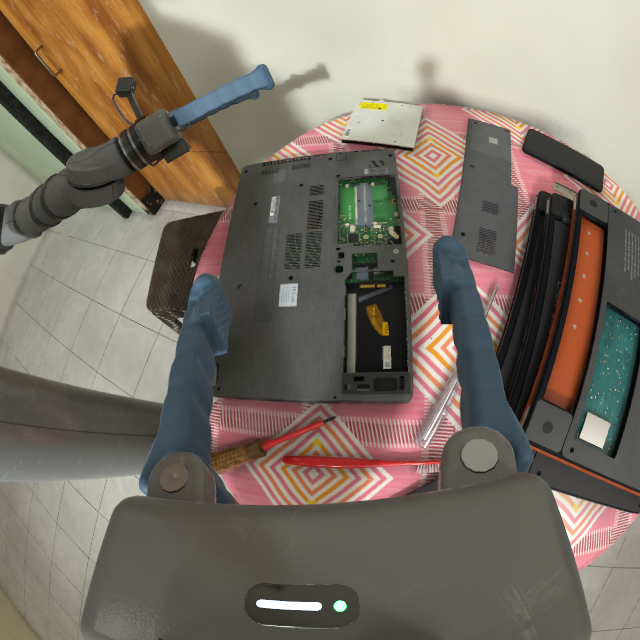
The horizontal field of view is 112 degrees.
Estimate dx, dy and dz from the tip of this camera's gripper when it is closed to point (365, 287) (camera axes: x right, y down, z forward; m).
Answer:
(0.053, -0.018, 0.224)

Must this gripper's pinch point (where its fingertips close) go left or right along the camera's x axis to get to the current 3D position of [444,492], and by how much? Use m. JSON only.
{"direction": "right", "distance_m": 0.020}

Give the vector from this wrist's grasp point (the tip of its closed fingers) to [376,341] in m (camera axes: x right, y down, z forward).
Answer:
(0.063, 0.048, 0.204)

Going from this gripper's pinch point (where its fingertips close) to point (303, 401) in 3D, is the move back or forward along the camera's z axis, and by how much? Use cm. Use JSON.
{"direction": "forward", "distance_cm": 19.9}

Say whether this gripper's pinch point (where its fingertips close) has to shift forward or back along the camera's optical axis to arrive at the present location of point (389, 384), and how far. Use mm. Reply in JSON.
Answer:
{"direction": "forward", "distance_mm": 178}

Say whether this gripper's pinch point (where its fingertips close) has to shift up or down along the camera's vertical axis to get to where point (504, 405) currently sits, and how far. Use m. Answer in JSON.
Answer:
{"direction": "down", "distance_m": 0.046}

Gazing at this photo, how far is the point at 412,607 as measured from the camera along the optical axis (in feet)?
0.115

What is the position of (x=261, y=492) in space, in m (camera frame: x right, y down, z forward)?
(-0.072, 0.211, 0.358)

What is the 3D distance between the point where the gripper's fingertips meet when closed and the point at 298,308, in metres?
0.225

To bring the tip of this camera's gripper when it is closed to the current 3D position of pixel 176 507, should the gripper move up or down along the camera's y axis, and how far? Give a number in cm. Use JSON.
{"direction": "down", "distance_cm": 6.3}

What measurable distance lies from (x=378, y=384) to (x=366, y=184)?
28.5 cm

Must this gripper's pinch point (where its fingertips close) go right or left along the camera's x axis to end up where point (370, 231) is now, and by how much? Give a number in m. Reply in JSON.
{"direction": "right", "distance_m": 0.064}

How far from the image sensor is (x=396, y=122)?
0.492 m

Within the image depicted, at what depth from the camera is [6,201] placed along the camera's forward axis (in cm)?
142.8

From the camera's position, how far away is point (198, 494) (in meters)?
0.069

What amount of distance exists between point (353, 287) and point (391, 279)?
0.049 m

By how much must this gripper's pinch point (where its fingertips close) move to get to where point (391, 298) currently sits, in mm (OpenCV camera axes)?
(84, -4, 217)

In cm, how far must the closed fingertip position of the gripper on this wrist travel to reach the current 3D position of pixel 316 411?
24.2

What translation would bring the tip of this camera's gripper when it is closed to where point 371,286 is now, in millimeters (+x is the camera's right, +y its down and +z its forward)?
(60, -19, 223)

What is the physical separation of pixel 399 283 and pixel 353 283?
5.8cm
